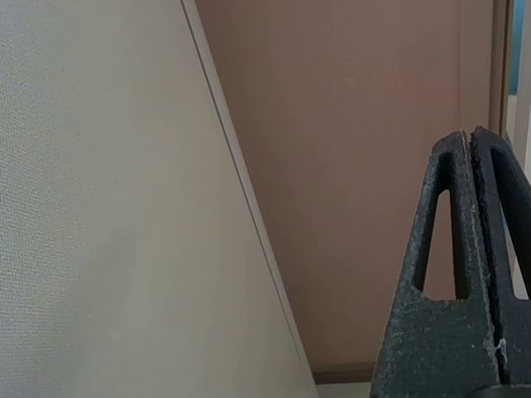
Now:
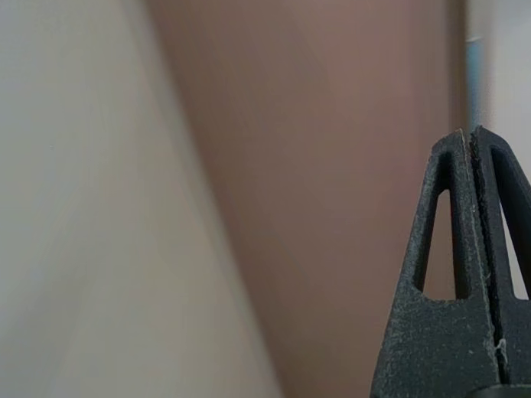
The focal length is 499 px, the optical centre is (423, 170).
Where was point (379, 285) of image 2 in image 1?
[402, 201]
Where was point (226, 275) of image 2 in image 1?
[231, 154]
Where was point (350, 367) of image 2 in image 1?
[366, 291]
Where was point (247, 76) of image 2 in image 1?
out of view
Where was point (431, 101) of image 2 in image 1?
out of view
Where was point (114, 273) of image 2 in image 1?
[79, 87]
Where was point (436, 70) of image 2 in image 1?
out of view
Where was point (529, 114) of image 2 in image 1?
out of view
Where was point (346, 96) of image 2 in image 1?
out of view
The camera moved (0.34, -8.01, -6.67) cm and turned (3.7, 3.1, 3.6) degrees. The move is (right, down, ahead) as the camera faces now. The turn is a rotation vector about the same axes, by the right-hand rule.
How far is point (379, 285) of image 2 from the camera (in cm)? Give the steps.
Same point in image 1: (402, 201)
Lens distortion: small
Without the rotation = (402, 201) rotated by (-3.7, -3.1, -3.6) degrees = (378, 236)
Parallax in y = 236 − 285 = -49 px
Pixels from centre = 236 − 170 = 66 px
Depth = (focal length × move down − pixels from centre × move ahead) / parallax = (499 × (-8.01) − 66 × (-6.67)) / (-49) = (-3996.99 − (-440.22)) / (-49) = -3556.77 / (-49) = 72.6 cm
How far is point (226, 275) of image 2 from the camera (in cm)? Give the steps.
Same point in image 1: (231, 154)
Lens distortion: small
Without the rotation = (231, 154) rotated by (-3.7, -3.1, -3.6) degrees = (200, 199)
Parallax in y = 199 − 275 = -76 px
Pixels from centre = 199 − 170 = 29 px
Depth = (focal length × move down − pixels from centre × move ahead) / parallax = (499 × (-8.01) − 29 × (-6.67)) / (-76) = (-3996.99 − (-193.43)) / (-76) = -3803.56 / (-76) = 50.0 cm
